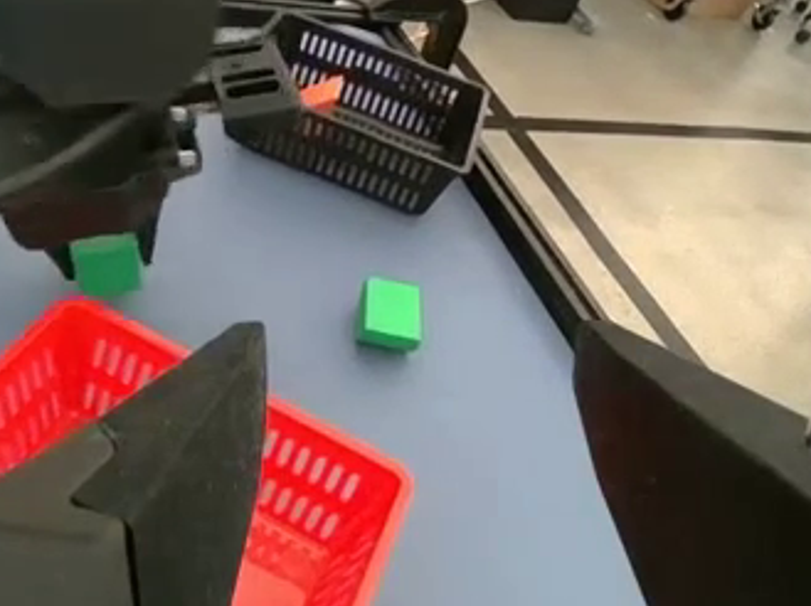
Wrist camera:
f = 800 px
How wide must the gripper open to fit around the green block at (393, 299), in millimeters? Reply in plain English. From the image, the width of the green block at (393, 299) is estimated at 32 mm.
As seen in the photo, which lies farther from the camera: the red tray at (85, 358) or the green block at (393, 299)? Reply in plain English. When the red tray at (85, 358) and the green block at (393, 299) are compared by camera distance, the farther is the green block.
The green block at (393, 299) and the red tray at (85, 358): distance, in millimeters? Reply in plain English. Measured in 3D, the distance from the green block at (393, 299) to the red tray at (85, 358) is 157 mm.
